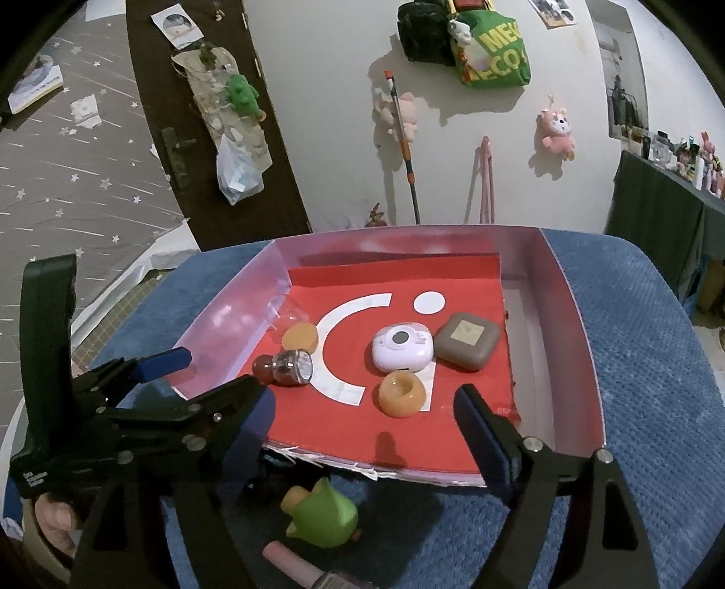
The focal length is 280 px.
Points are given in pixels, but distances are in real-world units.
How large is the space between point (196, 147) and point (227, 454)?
46.45 inches

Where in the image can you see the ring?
(403, 394)

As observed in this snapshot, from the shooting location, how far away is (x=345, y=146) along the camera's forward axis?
4.132ft

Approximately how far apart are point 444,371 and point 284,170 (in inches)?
59.07

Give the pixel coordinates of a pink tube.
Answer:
[298,565]

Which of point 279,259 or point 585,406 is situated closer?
point 585,406

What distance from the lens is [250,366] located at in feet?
0.885

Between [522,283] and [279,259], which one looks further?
[279,259]

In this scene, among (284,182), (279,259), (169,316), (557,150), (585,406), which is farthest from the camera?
(284,182)

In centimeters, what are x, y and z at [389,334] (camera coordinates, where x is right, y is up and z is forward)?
(2.2, -1.6, 23.0)

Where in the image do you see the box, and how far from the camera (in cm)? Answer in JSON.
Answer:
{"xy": [584, 363], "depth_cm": 12.2}

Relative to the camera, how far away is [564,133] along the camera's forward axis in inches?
30.69

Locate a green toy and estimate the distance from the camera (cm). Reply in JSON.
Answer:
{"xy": [323, 517], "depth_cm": 12.5}

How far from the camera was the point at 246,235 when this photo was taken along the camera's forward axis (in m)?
1.133

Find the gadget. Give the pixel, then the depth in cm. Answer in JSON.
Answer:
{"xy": [403, 346], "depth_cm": 21.7}

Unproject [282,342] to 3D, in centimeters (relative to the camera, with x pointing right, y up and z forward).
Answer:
(-7.9, -2.7, 26.4)

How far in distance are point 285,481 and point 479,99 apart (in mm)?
1434

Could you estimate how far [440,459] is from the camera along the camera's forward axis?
0.533ft

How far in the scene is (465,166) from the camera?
1.154 meters

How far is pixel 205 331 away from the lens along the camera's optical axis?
0.245 metres

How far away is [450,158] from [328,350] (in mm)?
1275

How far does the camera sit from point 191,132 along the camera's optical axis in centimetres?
75.0
